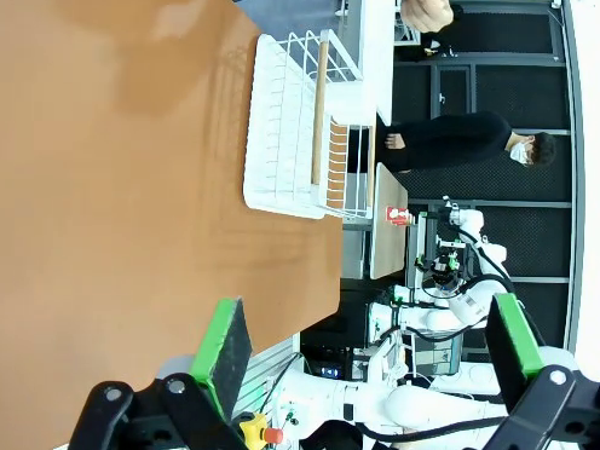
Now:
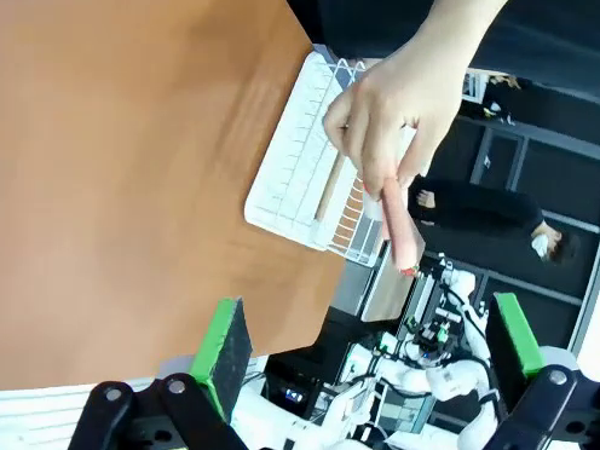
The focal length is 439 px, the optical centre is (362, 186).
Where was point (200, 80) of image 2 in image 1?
[173, 86]
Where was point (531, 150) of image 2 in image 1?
[480, 74]
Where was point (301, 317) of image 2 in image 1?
[319, 288]
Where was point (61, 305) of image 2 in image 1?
[112, 333]
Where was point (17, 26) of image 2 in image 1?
[4, 80]
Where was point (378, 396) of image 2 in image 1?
[407, 347]
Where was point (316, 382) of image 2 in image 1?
[346, 353]
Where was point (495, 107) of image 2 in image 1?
[434, 44]
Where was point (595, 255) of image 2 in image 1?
[571, 159]
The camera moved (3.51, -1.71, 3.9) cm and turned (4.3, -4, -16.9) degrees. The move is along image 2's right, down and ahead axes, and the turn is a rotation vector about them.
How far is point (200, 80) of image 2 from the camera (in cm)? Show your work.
In image 1: (173, 86)
Lens distortion: too large to triangulate
Depth by eye ≈ 49.8 cm
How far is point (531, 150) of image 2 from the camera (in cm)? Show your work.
In image 1: (480, 74)
Lens distortion: too large to triangulate
Depth by eye ≈ 499.6 cm
